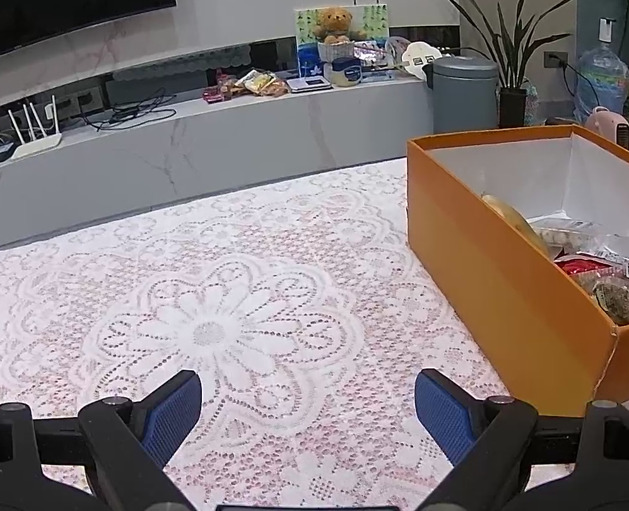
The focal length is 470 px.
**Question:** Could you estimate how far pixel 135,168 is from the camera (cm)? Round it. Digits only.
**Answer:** 153

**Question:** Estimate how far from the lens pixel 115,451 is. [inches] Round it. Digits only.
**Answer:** 3

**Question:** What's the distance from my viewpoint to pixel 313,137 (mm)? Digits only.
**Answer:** 1640

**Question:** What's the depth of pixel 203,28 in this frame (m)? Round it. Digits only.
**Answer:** 1.58

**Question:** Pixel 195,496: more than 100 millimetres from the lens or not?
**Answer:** Yes

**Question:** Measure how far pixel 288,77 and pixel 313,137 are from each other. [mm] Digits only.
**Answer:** 311

